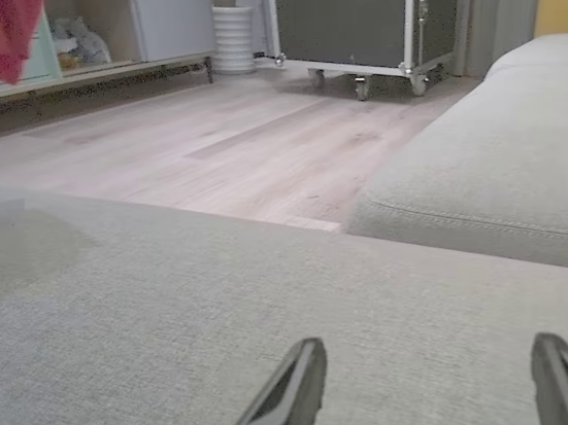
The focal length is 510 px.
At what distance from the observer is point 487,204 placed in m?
0.513

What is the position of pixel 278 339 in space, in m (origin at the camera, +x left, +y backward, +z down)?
(0.003, -0.251, 0.061)

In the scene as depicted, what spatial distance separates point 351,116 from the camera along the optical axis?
239.7 centimetres

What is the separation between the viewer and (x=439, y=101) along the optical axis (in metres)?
2.654

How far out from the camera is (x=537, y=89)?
3.166 feet

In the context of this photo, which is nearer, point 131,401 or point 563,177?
point 131,401

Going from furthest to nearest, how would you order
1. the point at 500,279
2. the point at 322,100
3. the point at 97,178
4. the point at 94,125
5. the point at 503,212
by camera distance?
the point at 322,100 → the point at 94,125 → the point at 97,178 → the point at 503,212 → the point at 500,279

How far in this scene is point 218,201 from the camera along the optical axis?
5.051ft

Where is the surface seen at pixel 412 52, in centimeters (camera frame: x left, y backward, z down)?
(-61.4, -252.6, -76.1)

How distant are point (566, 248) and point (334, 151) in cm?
149.2

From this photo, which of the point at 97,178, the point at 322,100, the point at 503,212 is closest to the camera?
the point at 503,212

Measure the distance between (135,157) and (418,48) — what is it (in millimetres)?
1435

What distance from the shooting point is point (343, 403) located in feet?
0.665

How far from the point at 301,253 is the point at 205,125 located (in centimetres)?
205.4

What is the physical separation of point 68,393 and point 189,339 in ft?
0.178

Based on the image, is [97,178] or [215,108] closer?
[97,178]

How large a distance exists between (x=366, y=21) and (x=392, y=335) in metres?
2.545

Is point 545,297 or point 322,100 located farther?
point 322,100

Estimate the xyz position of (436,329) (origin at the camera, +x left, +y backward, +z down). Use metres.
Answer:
(-0.075, -0.246, 0.058)

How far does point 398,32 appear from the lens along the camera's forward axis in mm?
2514

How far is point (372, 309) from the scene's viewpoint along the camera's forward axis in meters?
0.271

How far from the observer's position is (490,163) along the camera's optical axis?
57.9cm

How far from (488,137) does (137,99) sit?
94.78 inches
